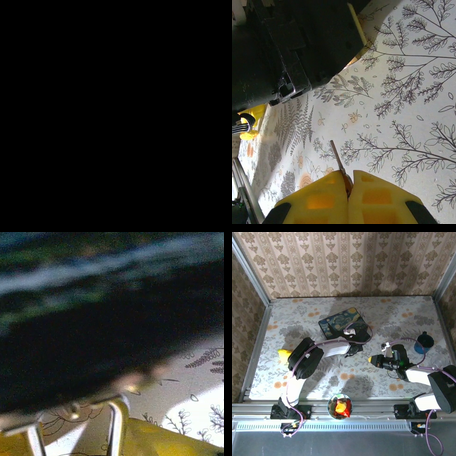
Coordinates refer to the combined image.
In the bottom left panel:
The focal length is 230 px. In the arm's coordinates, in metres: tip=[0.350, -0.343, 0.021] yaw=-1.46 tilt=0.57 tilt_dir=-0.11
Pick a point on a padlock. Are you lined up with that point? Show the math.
Padlock: at (115, 438)
Going straight down, the gripper lands at: (81, 428)
Offset right in the image: about 0.011 m
Offset up in the image: about -0.002 m
Image right, in the arm's axes = (cos(yaw), sin(yaw)) = (cos(-1.46), sin(-1.46)) = (0.111, -0.994)
Image up, in the arm's axes = (-sin(yaw), cos(yaw)) = (0.994, 0.111)
Move = offset right * image right + offset up * image up = 0.011 * (0.111, -0.994) + (-0.002) * (0.994, 0.111) = (-0.001, -0.011) m
New position = tip + move = (0.350, -0.343) + (-0.001, -0.011) = (0.349, -0.354) m
Distance to move = sqrt((-0.001)^2 + (-0.011)^2) = 0.011 m
Lined up (within 0.02 m)? 0.011 < 0.02, so yes
